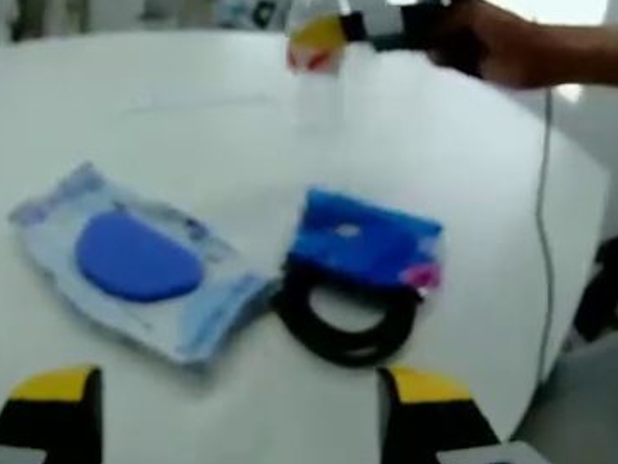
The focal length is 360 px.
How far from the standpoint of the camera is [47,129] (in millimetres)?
361

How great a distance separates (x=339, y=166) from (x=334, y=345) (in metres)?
0.276

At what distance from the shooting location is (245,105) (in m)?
0.551

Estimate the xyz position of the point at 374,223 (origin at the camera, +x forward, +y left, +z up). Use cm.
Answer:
(30.6, -5.5, 0.7)

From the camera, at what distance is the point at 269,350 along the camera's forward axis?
9.21 inches

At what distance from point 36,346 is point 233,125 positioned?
1.253ft

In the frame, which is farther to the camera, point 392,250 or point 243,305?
point 392,250

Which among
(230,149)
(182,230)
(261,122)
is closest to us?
(182,230)

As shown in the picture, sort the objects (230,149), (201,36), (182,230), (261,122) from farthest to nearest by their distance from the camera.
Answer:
(201,36), (261,122), (230,149), (182,230)

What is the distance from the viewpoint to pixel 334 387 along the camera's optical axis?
226 mm

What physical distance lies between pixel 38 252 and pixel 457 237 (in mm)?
428

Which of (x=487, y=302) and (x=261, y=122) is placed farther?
(x=261, y=122)

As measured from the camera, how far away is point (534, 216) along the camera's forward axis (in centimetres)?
54.5

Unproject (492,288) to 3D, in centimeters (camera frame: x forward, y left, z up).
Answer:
(35.7, -20.1, -6.0)

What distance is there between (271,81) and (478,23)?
0.516 m

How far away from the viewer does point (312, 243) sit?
0.918ft

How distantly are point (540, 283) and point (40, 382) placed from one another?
49.0cm

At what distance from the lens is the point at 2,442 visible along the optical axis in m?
0.051

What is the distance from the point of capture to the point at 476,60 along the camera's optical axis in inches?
10.84

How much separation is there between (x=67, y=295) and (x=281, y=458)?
170 millimetres

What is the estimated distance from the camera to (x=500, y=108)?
1.326m

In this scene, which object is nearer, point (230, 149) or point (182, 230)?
point (182, 230)

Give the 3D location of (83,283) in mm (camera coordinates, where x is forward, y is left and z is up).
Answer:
(210, 150, -36)
